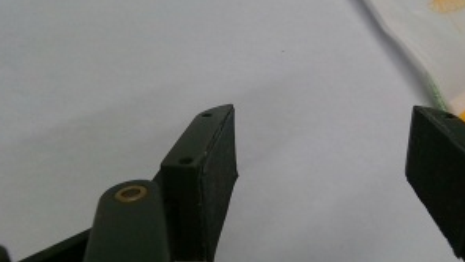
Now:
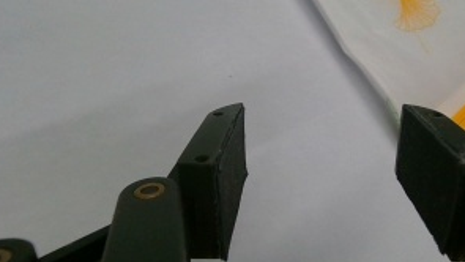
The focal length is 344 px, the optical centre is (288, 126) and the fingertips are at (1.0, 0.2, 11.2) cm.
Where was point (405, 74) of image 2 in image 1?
[441, 51]
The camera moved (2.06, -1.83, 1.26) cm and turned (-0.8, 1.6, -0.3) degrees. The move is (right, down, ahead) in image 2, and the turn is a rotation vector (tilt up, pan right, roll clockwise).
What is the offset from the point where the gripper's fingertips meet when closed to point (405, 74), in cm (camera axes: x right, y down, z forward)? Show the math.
In image 1: (441, 51)
Lens distortion: small
Without the rotation = (441, 51) rotated by (0.8, -1.6, 0.3) degrees = (430, 48)
Parallax in y = 48 − 74 = -26 px
Pixels from centre = 48 − 126 = -78 px
Depth = (focal length × move down − pixels from centre × move ahead) ÷ parallax = (344 × (-1.83) − (-78) × 1.26) ÷ (-26) = (-629.52 − (-98.28)) ÷ (-26) = -531.24 ÷ (-26) = 20.4 cm
Right of the camera = (x − centre x) × depth ÷ focal length = (405 − 288) × 20.4 ÷ 344 = 6.9 cm
Down from the camera = (y − centre y) × depth ÷ focal length = (74 − 126) × 20.4 ÷ 344 = -3.1 cm
Offset = (right, down, depth) − fingertips = (6.9, -3.1, 20.4) − (1.0, 0.2, 11.2) = (5.9, -3.3, 9.2) cm
Between the fingers? no
